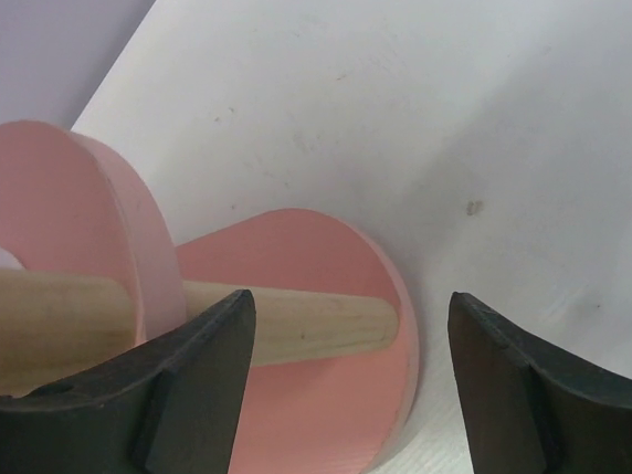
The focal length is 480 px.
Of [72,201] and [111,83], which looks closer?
[72,201]

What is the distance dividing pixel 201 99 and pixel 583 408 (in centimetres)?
41.2

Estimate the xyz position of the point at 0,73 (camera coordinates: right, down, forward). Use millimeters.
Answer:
(-291, -152, 471)

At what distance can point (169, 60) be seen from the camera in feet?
1.496

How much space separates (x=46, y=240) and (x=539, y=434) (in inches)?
5.80

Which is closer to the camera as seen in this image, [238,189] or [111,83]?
[238,189]

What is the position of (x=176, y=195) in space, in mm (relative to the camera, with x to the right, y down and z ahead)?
(-118, -36, 421)

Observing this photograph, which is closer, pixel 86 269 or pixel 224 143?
pixel 86 269

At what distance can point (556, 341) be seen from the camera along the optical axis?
240 mm

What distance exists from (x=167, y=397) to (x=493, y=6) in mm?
298

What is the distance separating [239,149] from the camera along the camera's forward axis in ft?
1.276

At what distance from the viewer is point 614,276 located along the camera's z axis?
229 mm

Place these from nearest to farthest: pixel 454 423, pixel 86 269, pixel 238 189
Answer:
pixel 86 269 < pixel 454 423 < pixel 238 189

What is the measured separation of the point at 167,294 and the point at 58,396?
6.7cm

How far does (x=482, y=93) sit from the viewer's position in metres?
0.284

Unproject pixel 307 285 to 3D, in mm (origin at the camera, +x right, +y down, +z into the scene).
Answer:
(-5, 31, 304)

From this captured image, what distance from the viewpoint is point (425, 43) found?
0.310 m

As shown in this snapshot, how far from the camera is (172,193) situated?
0.424 meters

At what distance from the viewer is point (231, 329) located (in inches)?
4.85

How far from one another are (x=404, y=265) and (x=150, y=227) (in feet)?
0.605

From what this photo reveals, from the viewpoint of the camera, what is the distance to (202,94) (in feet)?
1.389

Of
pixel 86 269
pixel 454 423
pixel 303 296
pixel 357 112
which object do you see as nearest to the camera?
pixel 86 269

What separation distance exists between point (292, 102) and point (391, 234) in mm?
136
